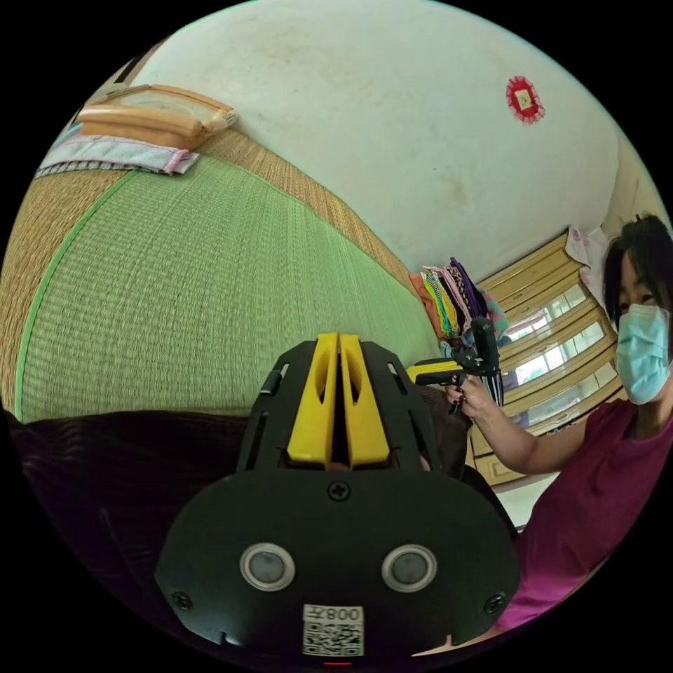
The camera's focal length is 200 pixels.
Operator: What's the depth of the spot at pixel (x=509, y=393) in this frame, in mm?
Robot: 2295 mm
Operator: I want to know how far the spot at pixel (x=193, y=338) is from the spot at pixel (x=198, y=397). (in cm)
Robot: 9.4 cm
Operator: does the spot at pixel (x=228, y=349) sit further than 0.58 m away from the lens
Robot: no
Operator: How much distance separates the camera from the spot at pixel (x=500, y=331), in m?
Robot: 1.891 m
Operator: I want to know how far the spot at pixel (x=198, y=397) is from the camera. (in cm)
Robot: 23.7 cm
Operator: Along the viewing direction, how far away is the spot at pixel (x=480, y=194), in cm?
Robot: 120.2 cm
